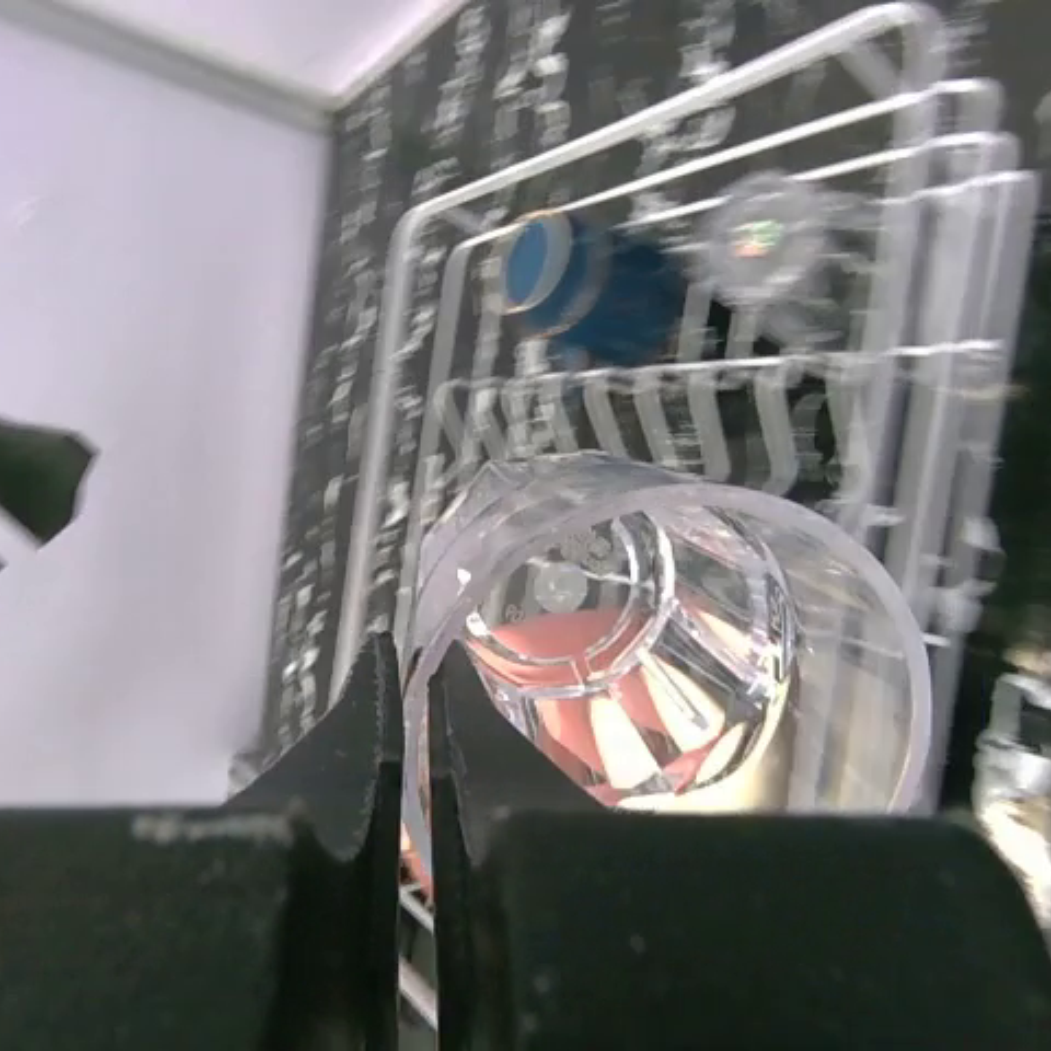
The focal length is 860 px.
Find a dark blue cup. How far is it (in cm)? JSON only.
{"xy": [592, 290], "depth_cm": 39.5}
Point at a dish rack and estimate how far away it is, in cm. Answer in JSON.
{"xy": [914, 163], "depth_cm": 35.8}
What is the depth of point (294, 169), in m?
0.955
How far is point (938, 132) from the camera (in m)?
0.351
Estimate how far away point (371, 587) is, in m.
0.731
